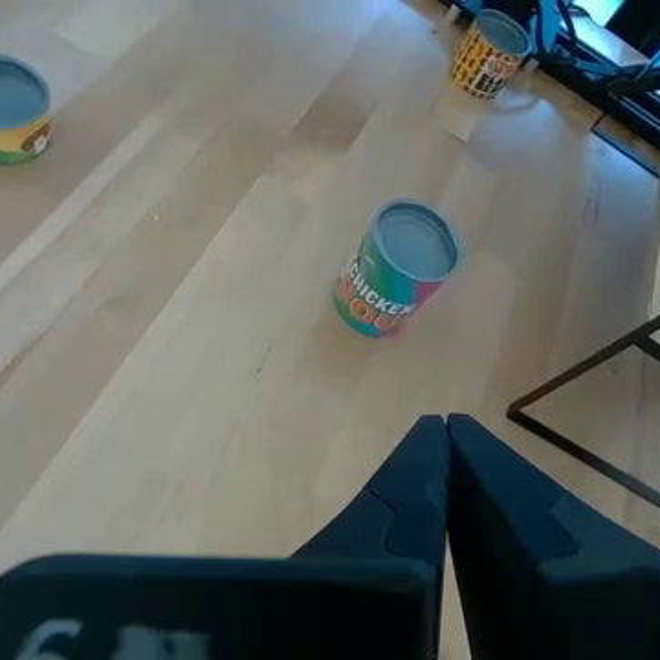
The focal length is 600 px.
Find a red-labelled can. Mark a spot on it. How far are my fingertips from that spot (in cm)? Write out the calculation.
Where the fingertips would meet: at (439, 440), depth: about 11.0 cm
Red-labelled can: at (395, 270), depth: about 38.0 cm
Ahead = object depth - fingertip depth = 38.0 - 11.0 = 27.0 cm
Right of the fingertips: about -0.4 cm
Down from the fingertips: about -6.1 cm
Distance = sqrt(ahead^2 + right^2 + down^2) = sqrt(27.0^2 + (-0.4)^2 + (-6.1)^2) = 27.7 cm
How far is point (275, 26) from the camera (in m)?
0.553
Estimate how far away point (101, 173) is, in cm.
41.6
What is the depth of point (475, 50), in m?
0.595
